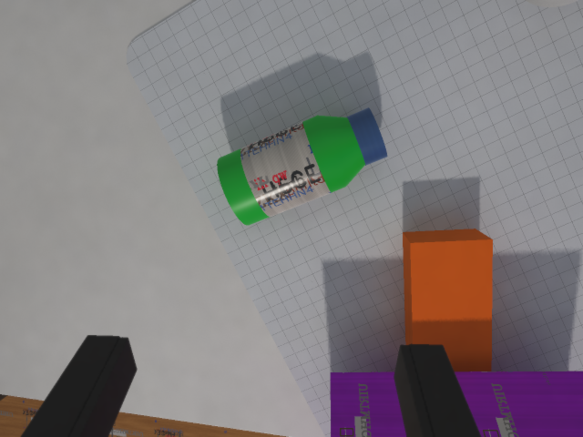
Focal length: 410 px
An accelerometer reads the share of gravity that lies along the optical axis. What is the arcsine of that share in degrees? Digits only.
78
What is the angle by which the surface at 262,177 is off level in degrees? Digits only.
3
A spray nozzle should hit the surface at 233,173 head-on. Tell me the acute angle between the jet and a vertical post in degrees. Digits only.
26
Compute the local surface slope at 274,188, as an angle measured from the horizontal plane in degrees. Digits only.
18
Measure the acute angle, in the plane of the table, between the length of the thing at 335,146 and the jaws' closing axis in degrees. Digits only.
23
